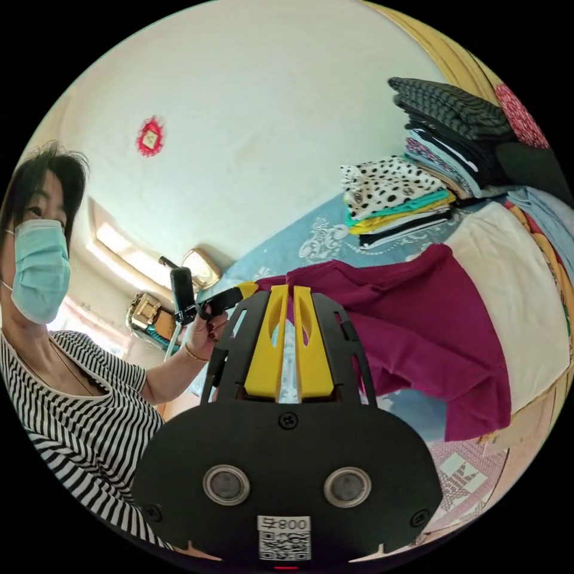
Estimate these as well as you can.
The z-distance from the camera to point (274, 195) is eighty-three centimetres.
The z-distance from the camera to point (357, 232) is forty-six centimetres.
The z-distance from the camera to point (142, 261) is one hundred fifty-four centimetres.
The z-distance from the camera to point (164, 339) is two hundred fourteen centimetres.
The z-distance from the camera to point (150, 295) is two hundred two centimetres.
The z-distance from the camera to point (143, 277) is one hundred eighty centimetres.
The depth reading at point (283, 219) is ninety-five centimetres.
